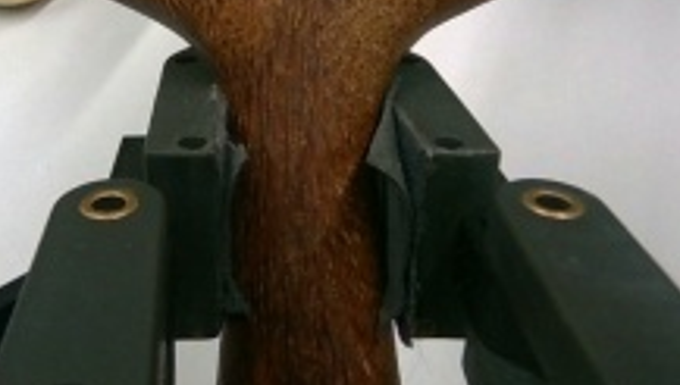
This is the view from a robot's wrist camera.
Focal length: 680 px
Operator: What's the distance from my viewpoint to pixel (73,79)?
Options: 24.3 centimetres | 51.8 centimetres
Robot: 24.3 centimetres
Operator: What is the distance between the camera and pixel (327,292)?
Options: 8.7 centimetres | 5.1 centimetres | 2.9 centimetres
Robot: 8.7 centimetres
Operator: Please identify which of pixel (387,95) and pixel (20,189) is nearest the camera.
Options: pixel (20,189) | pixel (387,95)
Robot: pixel (387,95)
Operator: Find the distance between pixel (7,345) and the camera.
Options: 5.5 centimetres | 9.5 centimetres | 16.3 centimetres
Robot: 5.5 centimetres
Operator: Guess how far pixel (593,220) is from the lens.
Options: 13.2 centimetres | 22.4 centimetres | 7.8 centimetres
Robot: 7.8 centimetres
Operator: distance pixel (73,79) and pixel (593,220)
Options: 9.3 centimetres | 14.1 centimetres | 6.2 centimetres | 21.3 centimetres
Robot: 21.3 centimetres
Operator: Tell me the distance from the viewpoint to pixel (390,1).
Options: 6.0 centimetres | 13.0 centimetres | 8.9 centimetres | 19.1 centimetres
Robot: 8.9 centimetres
